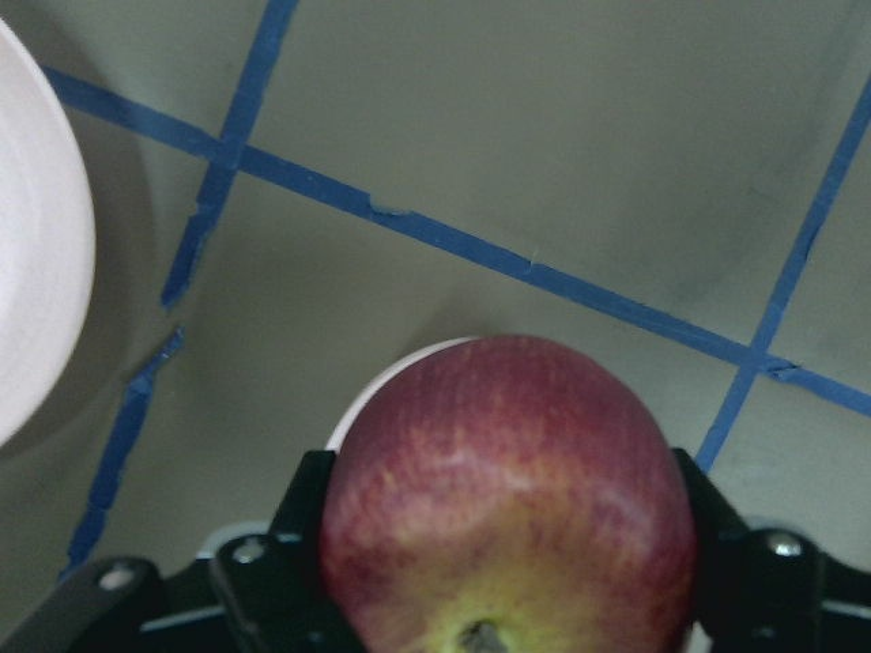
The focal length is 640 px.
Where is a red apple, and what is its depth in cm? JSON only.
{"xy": [506, 510], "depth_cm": 10.3}
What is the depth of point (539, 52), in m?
0.254
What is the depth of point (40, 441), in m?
0.245
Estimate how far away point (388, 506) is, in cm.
10.7
